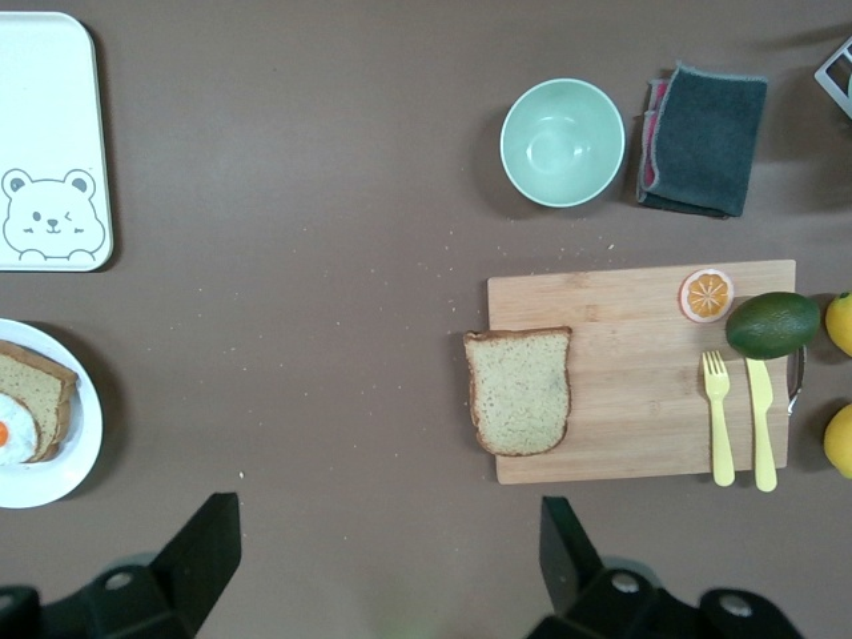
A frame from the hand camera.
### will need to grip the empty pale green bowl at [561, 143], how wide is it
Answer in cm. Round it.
12 centimeters

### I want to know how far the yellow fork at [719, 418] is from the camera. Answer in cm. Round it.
57 centimeters

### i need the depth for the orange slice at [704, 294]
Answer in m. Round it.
0.55 meters

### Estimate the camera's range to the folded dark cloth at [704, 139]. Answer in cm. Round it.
52 centimeters

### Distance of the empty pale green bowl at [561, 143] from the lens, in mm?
529 millimeters

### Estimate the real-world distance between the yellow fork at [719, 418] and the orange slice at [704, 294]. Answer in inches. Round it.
6 inches

